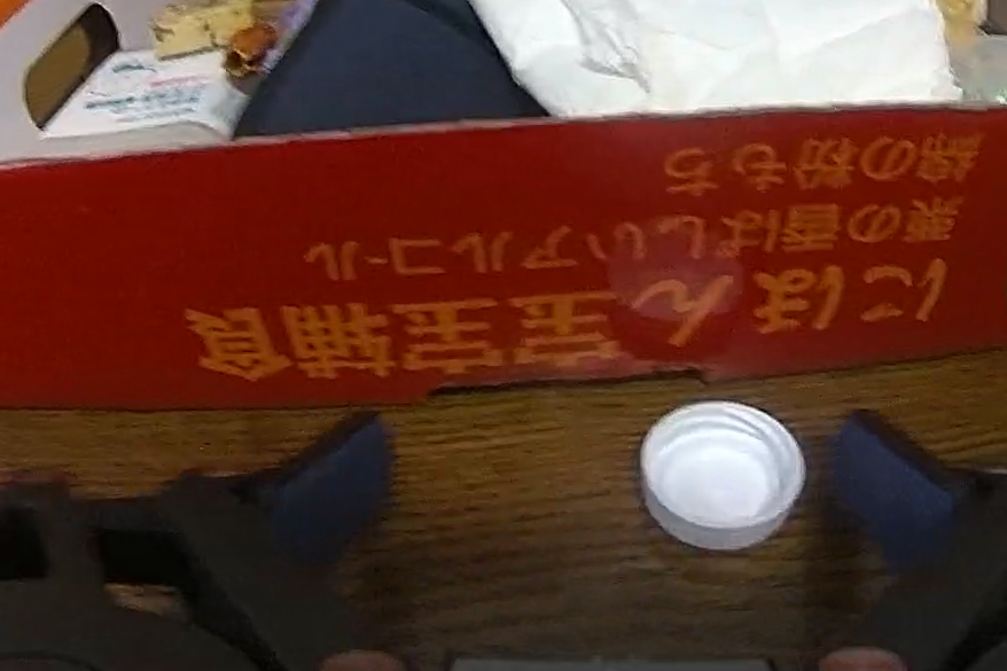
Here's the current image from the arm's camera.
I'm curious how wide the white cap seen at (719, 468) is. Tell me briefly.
I'd estimate 3.0 centimetres.
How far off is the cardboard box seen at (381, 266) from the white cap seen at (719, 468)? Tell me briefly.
Close to 7.1 centimetres.
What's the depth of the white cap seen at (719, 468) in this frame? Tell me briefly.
Depth: 15.2 centimetres.
